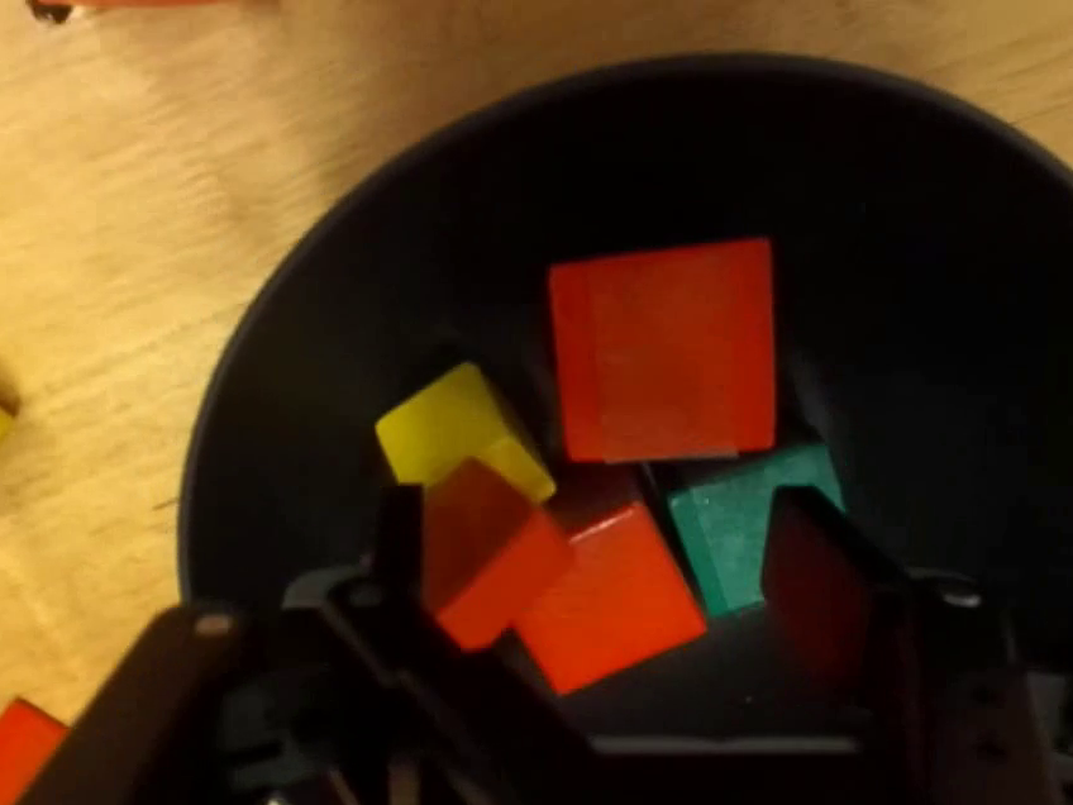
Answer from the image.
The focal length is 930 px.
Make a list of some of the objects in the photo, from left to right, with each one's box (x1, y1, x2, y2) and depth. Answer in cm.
- yellow block: [376, 363, 555, 502], 19.4 cm
- red block: [424, 459, 573, 651], 17.1 cm
- red block: [514, 470, 707, 695], 19.6 cm
- red block: [549, 239, 776, 462], 16.9 cm
- green block: [668, 443, 841, 616], 19.3 cm

